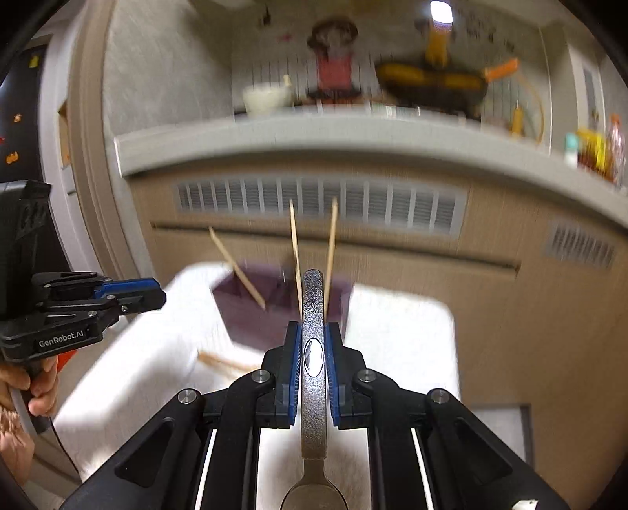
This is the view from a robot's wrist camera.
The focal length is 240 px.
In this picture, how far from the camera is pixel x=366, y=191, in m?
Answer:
Approximately 0.366 meters.
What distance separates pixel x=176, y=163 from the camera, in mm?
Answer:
Approximately 418 millimeters.
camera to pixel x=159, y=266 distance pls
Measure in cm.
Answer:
Approximately 65.2 centimeters.
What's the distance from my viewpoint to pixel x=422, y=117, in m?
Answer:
Approximately 0.264 meters.
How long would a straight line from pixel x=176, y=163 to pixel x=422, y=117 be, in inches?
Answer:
Approximately 18.3 inches.
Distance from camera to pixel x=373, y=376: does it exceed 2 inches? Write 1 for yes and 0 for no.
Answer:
1
